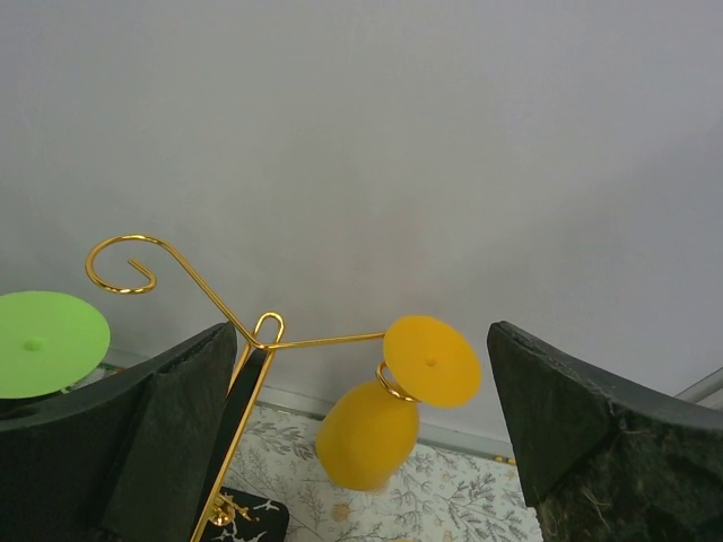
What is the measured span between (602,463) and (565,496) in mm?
20

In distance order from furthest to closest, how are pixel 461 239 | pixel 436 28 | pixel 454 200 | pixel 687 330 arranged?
pixel 687 330, pixel 461 239, pixel 454 200, pixel 436 28

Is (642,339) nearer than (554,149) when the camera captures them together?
No

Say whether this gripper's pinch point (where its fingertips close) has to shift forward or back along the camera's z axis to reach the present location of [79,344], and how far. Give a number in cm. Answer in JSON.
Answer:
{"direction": "forward", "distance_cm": 10.1}

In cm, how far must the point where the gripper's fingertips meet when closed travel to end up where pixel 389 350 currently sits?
15.8

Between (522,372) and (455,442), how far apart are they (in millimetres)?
525

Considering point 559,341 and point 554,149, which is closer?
point 554,149

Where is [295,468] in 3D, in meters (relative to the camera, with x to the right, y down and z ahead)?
(-0.081, 0.222, 0.509)

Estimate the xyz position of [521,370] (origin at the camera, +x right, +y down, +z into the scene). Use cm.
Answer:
(4.2, 2.6, 12.0)

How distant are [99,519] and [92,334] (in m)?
0.217

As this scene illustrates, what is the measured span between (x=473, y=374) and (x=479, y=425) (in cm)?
32.4

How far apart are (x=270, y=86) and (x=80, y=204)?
0.712 ft

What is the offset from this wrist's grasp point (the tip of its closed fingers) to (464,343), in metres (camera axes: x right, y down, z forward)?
(0.076, 0.033, 0.186)

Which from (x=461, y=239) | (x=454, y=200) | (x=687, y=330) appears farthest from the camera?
(x=687, y=330)

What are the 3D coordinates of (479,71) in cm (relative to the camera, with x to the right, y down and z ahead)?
(7.2, -12.9, 27.7)

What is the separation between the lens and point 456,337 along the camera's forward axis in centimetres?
33.7

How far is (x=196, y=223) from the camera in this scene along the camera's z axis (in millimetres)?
387

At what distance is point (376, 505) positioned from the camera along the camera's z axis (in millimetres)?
508

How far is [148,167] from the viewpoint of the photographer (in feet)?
1.150

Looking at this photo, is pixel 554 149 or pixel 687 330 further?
pixel 687 330

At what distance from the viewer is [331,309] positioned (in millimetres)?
455

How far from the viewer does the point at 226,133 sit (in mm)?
323

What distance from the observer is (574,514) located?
0.294 feet

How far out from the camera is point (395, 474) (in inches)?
21.17

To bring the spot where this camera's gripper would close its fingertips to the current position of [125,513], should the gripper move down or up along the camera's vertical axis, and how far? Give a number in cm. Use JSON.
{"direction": "down", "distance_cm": 2.6}

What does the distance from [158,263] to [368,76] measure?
0.907 feet

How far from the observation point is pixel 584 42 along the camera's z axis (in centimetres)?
25.9
